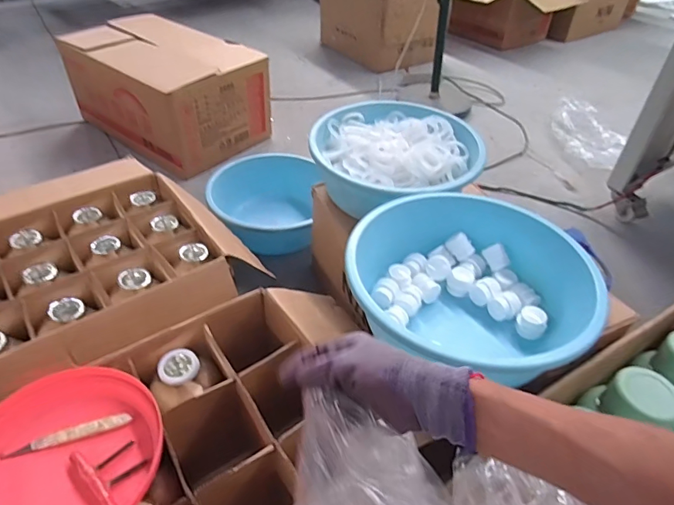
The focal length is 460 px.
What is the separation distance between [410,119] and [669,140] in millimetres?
738

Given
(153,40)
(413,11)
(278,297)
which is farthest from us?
(413,11)

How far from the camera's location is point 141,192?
3.268 feet

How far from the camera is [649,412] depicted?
61.4 cm

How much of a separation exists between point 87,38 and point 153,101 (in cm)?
47.4

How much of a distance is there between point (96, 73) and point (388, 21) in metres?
1.25

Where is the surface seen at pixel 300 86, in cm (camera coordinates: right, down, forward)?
(-16.2, -73.8, 200.1)

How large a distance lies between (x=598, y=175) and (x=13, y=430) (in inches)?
64.10

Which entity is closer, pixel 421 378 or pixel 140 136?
pixel 421 378

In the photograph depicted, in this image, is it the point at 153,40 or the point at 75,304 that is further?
the point at 153,40

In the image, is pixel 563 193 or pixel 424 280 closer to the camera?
pixel 424 280

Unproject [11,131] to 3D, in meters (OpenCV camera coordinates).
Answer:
(-1.157, -0.430, 1.592)

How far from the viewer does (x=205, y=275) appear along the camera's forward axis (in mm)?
848

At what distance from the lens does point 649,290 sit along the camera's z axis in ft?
3.95

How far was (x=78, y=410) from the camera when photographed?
0.62 meters

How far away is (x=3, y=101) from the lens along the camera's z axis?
1742mm

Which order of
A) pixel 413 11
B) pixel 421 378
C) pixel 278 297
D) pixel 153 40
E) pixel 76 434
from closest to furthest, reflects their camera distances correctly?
pixel 421 378, pixel 76 434, pixel 278 297, pixel 153 40, pixel 413 11

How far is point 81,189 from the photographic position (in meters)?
0.97

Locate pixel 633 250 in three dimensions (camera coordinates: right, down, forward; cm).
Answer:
(84.9, -0.8, 132.5)

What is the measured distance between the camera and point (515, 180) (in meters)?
1.55

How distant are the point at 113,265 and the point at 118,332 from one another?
0.15 metres

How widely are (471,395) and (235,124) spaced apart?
1356 mm

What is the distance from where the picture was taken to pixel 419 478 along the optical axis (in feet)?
1.65
